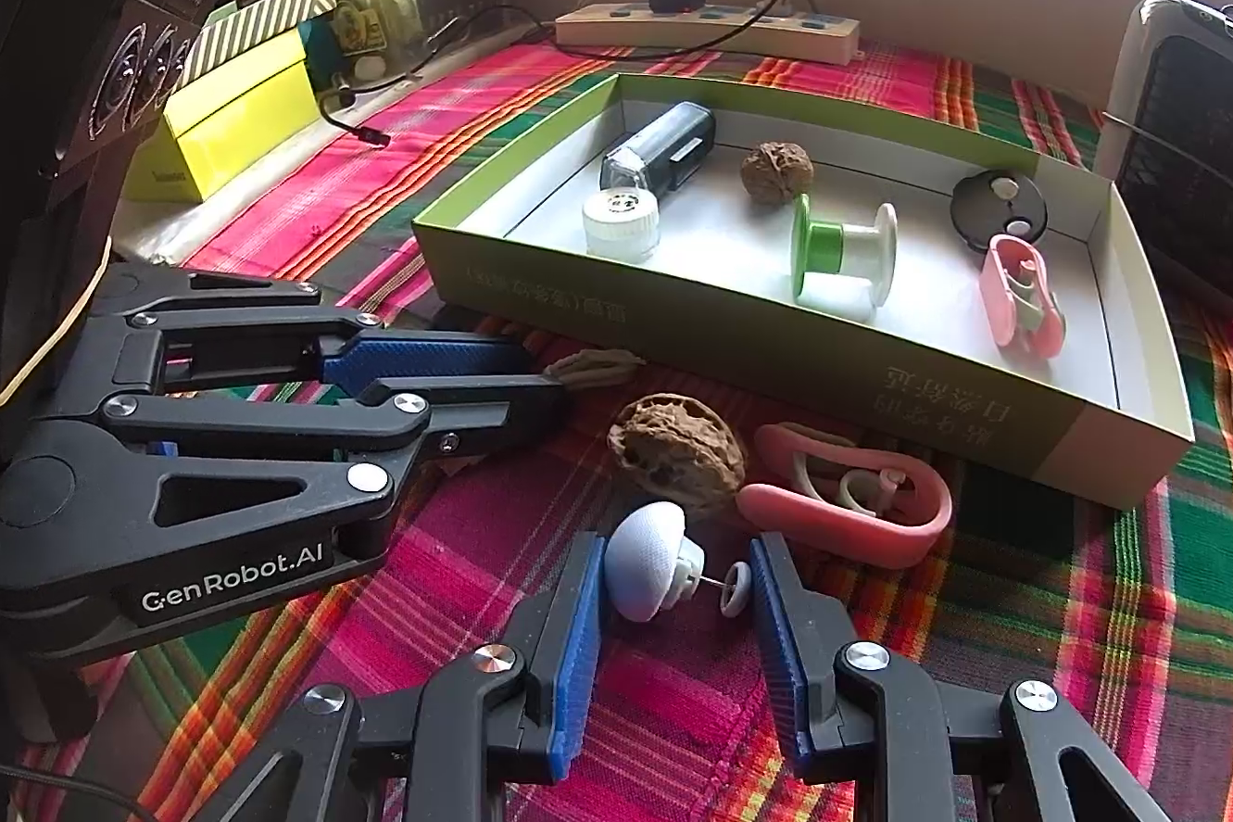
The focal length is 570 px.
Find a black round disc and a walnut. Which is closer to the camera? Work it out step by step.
Black round disc: pixel (982, 208), depth ≈ 19.1 cm
Walnut: pixel (668, 442), depth ≈ 12.0 cm
Depths: 12.0 < 19.1
Closer: walnut
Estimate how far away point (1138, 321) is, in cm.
14.3
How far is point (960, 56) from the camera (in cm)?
39.3
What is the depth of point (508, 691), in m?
0.07
